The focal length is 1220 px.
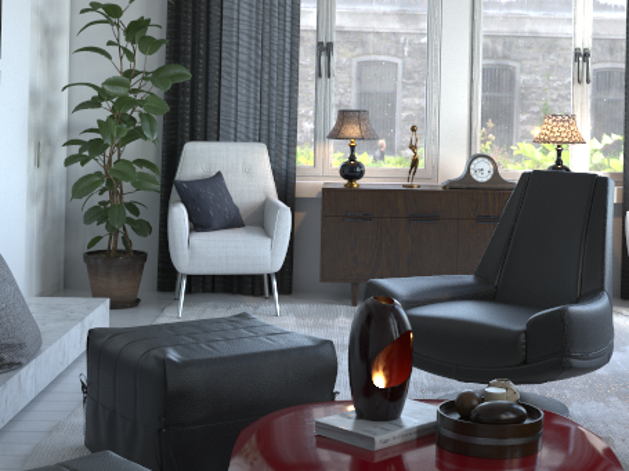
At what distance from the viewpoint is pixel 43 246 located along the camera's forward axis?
252 inches

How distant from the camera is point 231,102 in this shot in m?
6.61

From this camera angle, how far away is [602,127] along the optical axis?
667 cm

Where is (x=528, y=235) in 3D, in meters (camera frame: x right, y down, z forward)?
(0.79, 0.00, 4.52)

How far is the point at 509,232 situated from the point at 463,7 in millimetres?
2388

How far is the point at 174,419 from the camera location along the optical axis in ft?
11.2

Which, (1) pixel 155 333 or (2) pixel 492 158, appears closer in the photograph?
(1) pixel 155 333

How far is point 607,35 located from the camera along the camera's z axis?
6614 millimetres

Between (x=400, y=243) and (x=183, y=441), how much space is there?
300cm

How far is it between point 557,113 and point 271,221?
1.77 meters

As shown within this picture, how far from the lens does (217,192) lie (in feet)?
20.4

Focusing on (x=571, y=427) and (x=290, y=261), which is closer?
(x=571, y=427)

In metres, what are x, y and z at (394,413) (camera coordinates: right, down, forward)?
(0.19, 0.41, 2.91)

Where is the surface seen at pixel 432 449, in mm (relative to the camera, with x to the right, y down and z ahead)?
(264, 473, 2788)

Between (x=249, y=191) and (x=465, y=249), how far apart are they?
3.83 feet

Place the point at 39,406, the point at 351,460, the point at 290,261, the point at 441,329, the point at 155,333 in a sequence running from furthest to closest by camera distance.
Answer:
the point at 290,261 → the point at 39,406 → the point at 441,329 → the point at 155,333 → the point at 351,460

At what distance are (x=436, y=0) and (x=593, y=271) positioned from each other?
271 cm

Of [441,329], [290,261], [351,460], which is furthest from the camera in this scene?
[290,261]

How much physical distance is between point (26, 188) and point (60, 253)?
0.79 meters

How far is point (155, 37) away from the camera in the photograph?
669 centimetres

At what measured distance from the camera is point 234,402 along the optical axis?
3.47 m

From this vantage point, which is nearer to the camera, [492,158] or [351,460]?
[351,460]

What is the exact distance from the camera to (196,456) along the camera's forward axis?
3442 millimetres
